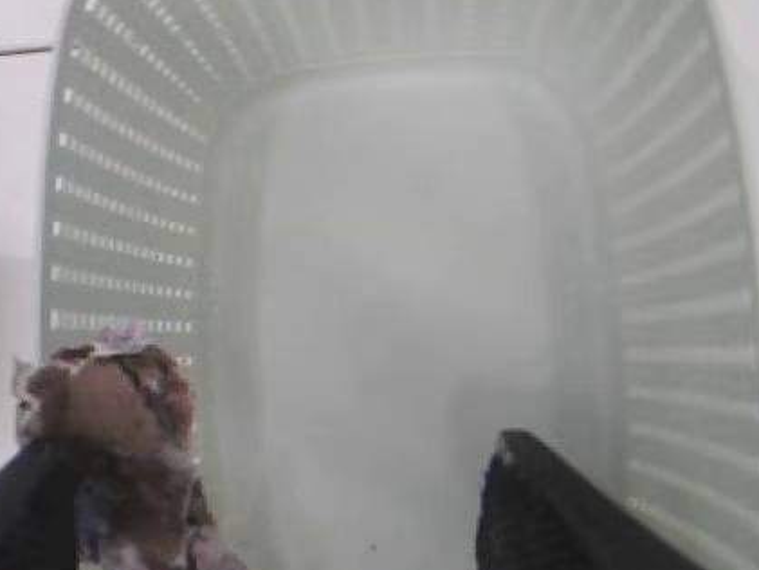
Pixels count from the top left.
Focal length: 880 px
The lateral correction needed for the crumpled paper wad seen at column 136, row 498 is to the left.
